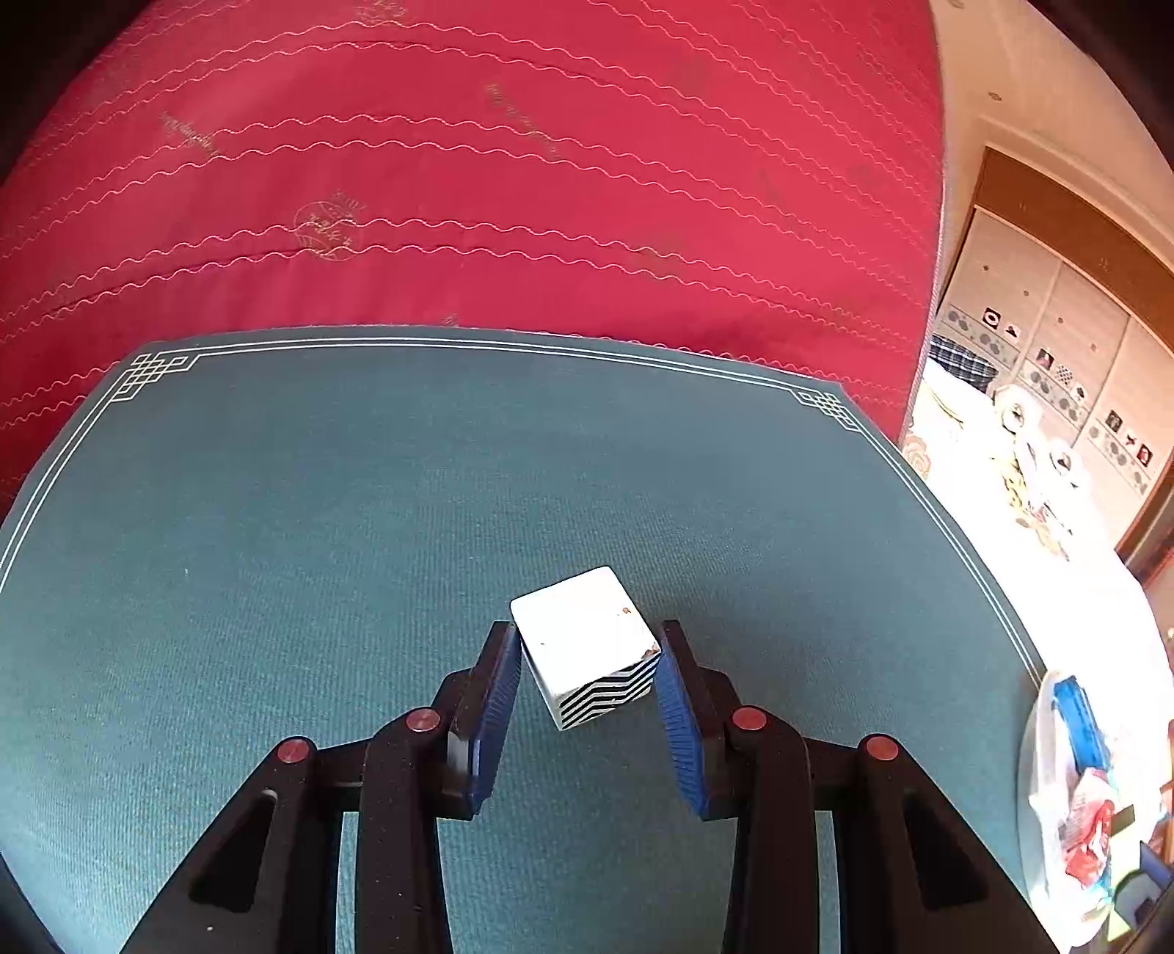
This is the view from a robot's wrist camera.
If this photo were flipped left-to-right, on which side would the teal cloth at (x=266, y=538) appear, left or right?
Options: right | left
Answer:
right
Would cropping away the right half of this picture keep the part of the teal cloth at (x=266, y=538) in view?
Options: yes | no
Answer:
yes
